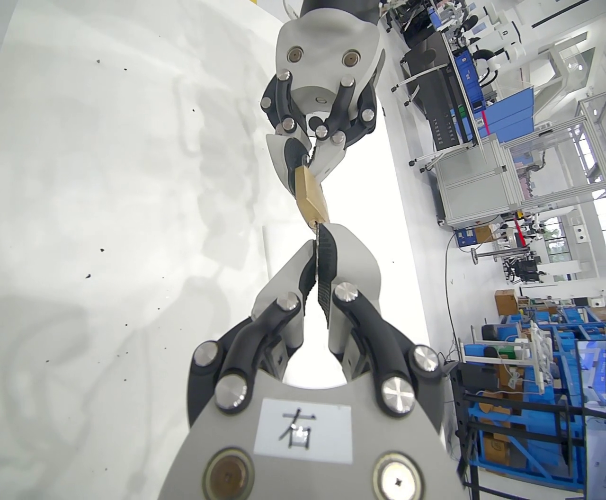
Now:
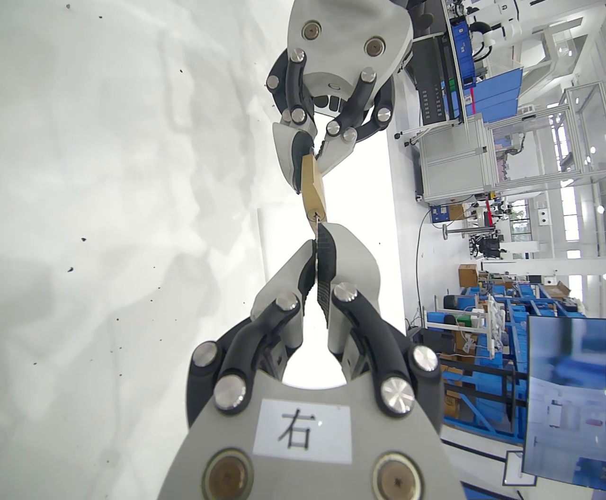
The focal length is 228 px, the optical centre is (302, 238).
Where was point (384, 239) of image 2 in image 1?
[399, 258]
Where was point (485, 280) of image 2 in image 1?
[525, 306]
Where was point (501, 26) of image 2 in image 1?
[504, 51]
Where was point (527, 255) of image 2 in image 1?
[569, 277]
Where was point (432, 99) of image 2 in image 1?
[443, 126]
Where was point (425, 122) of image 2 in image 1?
[438, 147]
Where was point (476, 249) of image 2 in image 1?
[512, 273]
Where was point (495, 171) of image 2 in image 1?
[519, 189]
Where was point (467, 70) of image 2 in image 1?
[475, 95]
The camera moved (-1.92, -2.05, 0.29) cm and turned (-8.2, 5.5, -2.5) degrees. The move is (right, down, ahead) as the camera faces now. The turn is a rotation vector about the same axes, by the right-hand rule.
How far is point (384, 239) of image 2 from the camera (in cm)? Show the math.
Match in image 1: (399, 258)
Lens distortion: small
Corrected for the turn = (399, 258) rotated by (8.2, -5.5, 2.5) degrees = (374, 229)
Disparity in x = 374 − 384 = -10 px
Pixels from centre = 374 − 302 = 72 px
Depth = (focal length × move right − pixels from centre × move ahead) ÷ disparity = (228 × (-1.92) − 72 × 0.29) ÷ (-10) = (-437.76 − 20.88) ÷ (-10) = -458.64 ÷ (-10) = 45.9 cm
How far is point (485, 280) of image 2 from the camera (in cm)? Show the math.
Match in image 1: (525, 306)
Lens distortion: too large to triangulate
Depth by eye ≈ 456.5 cm
